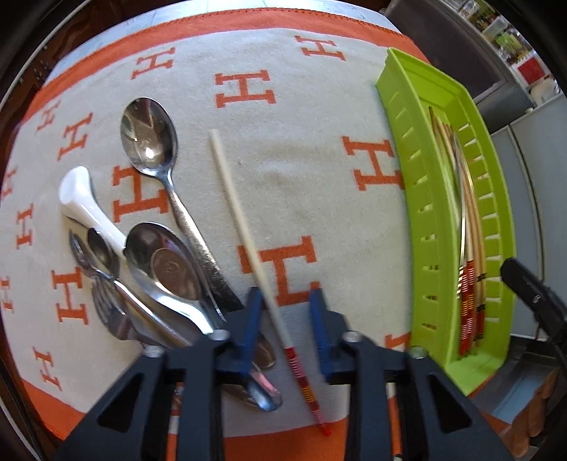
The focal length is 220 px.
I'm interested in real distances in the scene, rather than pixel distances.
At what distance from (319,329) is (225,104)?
0.532 ft

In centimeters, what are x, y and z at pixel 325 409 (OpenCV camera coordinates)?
(3.2, 12.4, 12.4)

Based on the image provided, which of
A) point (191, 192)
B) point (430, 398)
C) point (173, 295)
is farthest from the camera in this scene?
point (191, 192)

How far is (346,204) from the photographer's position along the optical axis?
142mm

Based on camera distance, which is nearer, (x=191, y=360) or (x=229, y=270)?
(x=191, y=360)

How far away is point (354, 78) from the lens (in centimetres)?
15.9

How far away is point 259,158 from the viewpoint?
13.8cm

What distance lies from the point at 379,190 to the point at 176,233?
0.14 metres

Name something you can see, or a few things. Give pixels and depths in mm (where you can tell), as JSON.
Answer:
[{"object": "cream chopstick", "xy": [234, 199], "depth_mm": 137}, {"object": "tray", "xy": [418, 177], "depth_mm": 114}, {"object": "white ceramic spoon", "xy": [82, 199]}, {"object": "large spoon", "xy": [149, 142], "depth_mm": 118}, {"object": "H-patterned cloth", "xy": [301, 170], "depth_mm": 140}]

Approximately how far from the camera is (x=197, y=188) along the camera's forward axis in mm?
136

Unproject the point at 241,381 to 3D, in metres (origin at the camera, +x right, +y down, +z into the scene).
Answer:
(-0.015, 0.051, 0.066)

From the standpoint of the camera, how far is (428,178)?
0.346 feet

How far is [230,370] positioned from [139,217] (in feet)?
0.37

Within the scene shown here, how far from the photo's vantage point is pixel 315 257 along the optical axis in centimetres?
13.5

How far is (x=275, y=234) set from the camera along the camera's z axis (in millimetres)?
134

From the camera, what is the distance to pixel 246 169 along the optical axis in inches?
5.40

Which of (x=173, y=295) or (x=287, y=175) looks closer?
(x=173, y=295)

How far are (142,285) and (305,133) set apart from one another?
0.15 meters
